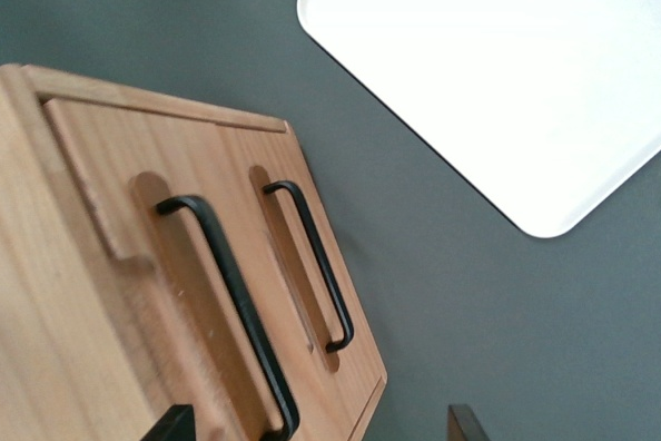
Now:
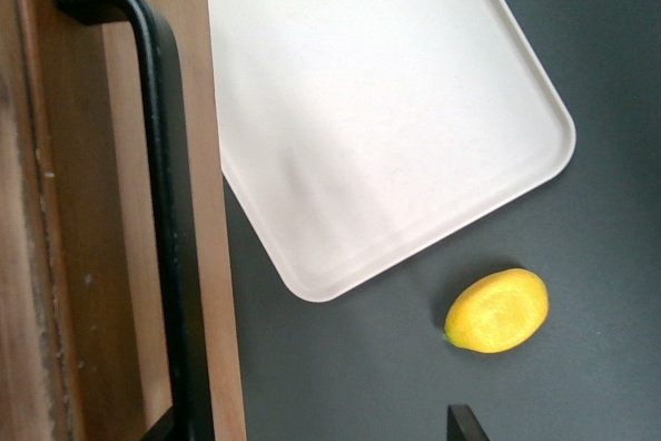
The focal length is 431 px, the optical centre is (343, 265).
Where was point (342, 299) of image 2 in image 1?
[575, 227]
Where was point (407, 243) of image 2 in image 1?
[628, 161]
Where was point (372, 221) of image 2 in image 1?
[588, 152]
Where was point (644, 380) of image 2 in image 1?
out of view
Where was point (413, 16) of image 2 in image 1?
out of view
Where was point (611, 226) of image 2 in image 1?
out of view
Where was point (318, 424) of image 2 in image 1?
[577, 341]
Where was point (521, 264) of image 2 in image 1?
out of view
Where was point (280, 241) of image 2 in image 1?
[505, 195]
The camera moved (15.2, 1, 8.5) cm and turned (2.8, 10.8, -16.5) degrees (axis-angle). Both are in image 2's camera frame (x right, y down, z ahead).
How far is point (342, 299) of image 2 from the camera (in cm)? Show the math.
Match in image 1: (575, 227)
Lens distortion: small
With the camera's turn undone = (575, 227) rotated by (-2.8, -10.8, 16.5) degrees = (478, 301)
Disparity in x = 478 - 342 = 136 px
Pixels from centre = 478 - 343 = 135 px
Depth = (focal length · move right - pixels from centre · move ahead) / disparity = (431 · 15.2 - 135 · 8.5) / 136 = (6551.2 - 1147.5) / 136 = 5403.7 / 136 = 39.7 cm
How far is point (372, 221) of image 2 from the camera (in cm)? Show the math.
Match in image 1: (588, 152)
Lens distortion: small
With the camera's turn undone = (588, 152) rotated by (-2.8, -10.8, 16.5) degrees = (506, 239)
Disparity in x = 506 - 372 = 134 px
Pixels from centre = 506 - 343 = 163 px
Depth = (focal length · move right - pixels from centre · move ahead) / disparity = (431 · 15.2 - 163 · 8.5) / 134 = (6551.2 - 1385.5) / 134 = 5165.7 / 134 = 38.5 cm
